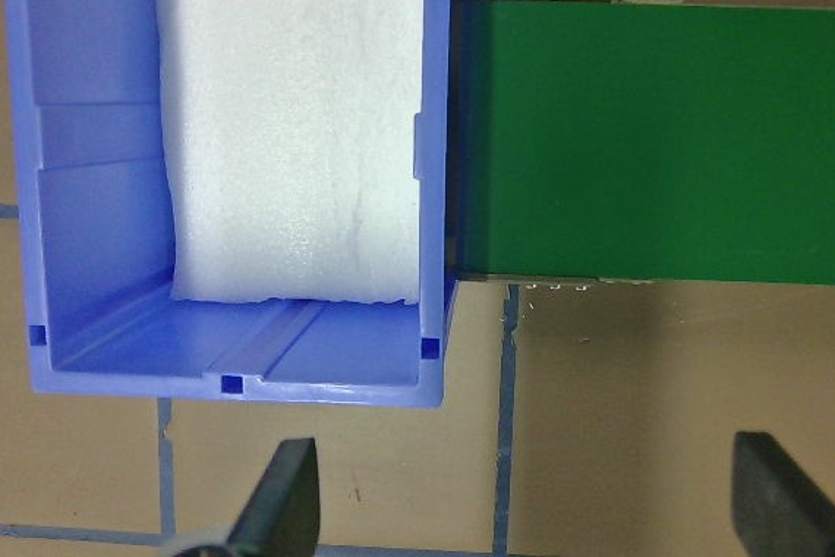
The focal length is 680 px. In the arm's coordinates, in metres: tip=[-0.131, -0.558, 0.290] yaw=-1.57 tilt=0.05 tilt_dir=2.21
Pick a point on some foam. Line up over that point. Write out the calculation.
Foam: at (286, 75)
Spot straight below the gripper: (505, 259)
Gap right in the image ≈ -0.129 m
Gap up in the image ≈ 0.104 m
Image right, in the arm's axes = (cos(yaw), sin(yaw)) = (cos(-1.57), sin(-1.57)) = (0.001, -1.000)
Image up, in the arm's axes = (-sin(yaw), cos(yaw)) = (1.000, 0.001)
Move = gap right × image right + gap up × image up = -0.129 × (0.001, -1.000) + 0.104 × (1.000, 0.001) = (0.104, 0.129) m
Target = tip + move = (-0.131, -0.558) + (0.104, 0.129) = (-0.027, -0.429) m
Length of the move = √(0.104² + 0.129²) = 0.166 m
Lined up before moving (within 0.02 m)? 0.166 ≥ 0.02, so no
